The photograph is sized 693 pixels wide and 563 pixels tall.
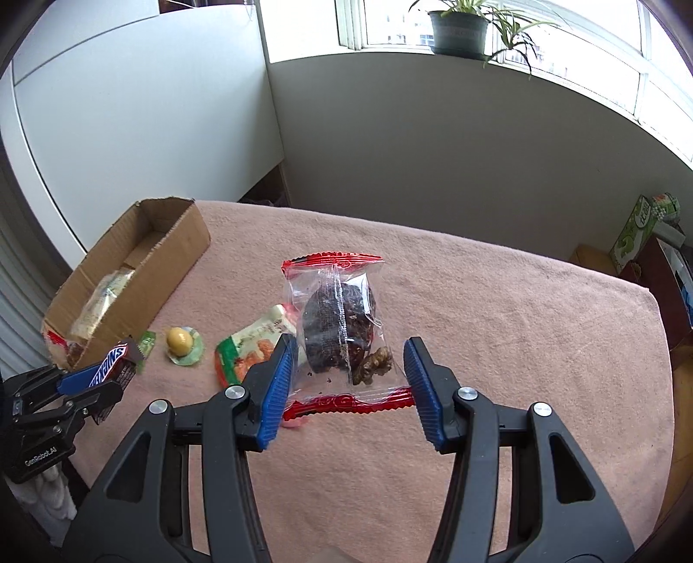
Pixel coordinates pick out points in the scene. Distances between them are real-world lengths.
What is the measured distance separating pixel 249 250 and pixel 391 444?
0.805ft

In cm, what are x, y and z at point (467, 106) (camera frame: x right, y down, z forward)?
(27.6, -38.4, 48.1)

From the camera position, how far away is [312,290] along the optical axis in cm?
12.0

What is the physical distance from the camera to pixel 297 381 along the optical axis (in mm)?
101

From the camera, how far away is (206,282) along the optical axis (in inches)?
10.54

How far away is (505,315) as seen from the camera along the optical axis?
0.210 m

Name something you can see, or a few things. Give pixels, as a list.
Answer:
- green carton [641, 228]

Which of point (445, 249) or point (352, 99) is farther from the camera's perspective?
point (352, 99)

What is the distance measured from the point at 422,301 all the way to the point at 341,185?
2.024ft

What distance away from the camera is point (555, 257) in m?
0.651

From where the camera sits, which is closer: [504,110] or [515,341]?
[515,341]

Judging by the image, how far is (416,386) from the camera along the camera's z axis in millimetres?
91

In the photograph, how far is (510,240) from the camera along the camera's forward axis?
0.684 metres

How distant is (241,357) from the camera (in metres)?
0.194

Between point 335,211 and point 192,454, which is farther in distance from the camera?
point 335,211

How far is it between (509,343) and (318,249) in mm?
210

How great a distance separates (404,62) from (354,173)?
347 millimetres

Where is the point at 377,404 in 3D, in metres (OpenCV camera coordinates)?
(0.012, 0.053, 0.099)
